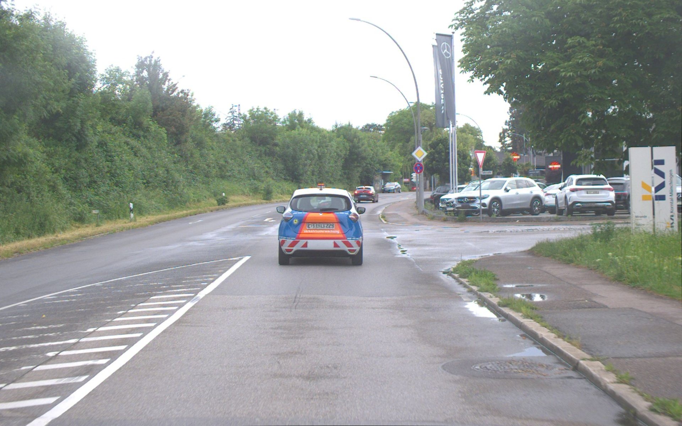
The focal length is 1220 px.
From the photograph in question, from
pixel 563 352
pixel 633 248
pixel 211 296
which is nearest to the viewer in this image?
pixel 563 352

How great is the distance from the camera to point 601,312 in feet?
45.5

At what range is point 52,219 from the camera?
4460 cm

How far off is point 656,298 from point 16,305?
8.49m

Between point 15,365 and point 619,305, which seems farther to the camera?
point 619,305

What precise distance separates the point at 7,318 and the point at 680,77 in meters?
15.9

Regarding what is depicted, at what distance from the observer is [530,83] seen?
26.1 metres

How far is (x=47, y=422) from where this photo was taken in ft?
25.6

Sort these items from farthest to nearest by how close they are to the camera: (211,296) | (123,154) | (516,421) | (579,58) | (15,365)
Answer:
(123,154) > (579,58) > (211,296) > (15,365) > (516,421)

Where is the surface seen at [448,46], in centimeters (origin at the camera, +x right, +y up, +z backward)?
(594, 869, -6559)

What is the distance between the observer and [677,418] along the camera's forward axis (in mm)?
7823

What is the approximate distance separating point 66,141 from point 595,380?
160ft

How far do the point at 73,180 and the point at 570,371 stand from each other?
144 feet

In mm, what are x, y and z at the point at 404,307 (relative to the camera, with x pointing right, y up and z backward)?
(842, -1265, -15698)

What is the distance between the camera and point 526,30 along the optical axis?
25802mm

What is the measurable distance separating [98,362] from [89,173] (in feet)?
153

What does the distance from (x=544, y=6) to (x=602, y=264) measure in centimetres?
801

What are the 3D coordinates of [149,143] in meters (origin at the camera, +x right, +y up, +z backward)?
(-11.26, 3.83, -72.56)

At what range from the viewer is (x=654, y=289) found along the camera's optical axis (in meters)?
16.7

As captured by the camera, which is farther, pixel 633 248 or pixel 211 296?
pixel 633 248

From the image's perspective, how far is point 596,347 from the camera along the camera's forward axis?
36.2 feet

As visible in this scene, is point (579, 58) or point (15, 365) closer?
point (15, 365)

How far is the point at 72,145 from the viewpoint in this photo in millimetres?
55368
